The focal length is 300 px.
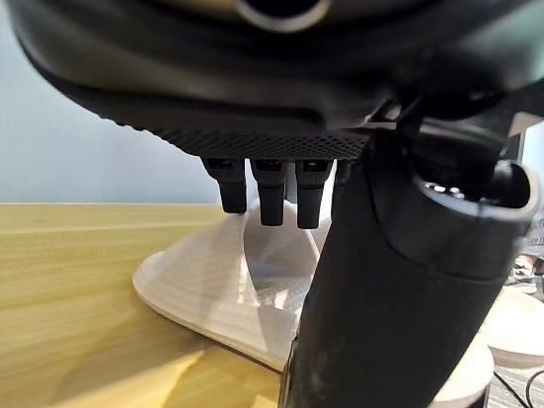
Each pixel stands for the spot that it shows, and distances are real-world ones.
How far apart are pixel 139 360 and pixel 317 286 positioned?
13.6 cm

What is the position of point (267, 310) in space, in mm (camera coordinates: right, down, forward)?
(-2, 52, 146)

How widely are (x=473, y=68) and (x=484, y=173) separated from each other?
2.0 cm

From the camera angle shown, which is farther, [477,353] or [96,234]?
[96,234]

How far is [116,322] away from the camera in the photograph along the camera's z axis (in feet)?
0.639

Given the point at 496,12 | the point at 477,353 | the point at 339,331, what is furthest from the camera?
the point at 477,353

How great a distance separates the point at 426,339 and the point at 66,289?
0.818 ft

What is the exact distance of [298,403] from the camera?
80mm

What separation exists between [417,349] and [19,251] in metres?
0.281

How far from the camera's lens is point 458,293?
0.054m

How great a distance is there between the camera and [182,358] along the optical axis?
0.164 meters

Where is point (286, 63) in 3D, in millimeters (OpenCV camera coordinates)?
(2, -22, 48)

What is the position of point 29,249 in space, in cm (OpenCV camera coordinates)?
(-18.3, 3.5, 24.3)

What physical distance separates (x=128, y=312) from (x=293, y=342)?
14.9cm

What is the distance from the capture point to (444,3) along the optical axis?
4.0 cm

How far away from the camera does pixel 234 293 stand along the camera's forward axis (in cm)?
15.7

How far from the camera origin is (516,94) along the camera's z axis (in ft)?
0.164

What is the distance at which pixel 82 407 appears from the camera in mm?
134

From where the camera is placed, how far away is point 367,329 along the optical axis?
62 millimetres

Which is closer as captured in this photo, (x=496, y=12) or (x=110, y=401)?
(x=496, y=12)

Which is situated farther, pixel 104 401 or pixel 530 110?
pixel 104 401

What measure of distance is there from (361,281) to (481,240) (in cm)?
2.3

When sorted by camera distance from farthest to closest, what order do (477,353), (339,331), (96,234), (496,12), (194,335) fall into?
(96,234) → (194,335) → (477,353) → (339,331) → (496,12)
